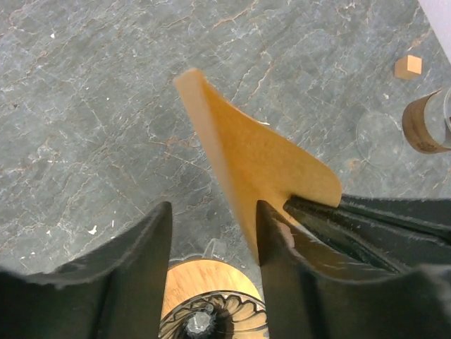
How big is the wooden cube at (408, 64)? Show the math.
Actual span ≈ 3.5 cm
Edges: (408, 55), (408, 79)
Span in pixels = 79 - 55 = 24 px
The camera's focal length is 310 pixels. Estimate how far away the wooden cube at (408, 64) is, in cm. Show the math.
Distance from the camera = focal length * actual span / span in pixels = 310 * 3.5 / 24 = 45.2 cm
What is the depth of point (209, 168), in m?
0.382
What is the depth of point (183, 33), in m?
0.394
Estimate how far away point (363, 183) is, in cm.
43.3
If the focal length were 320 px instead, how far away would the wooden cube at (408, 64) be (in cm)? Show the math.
Distance from the camera = focal length * actual span / span in pixels = 320 * 3.5 / 24 = 46.7 cm
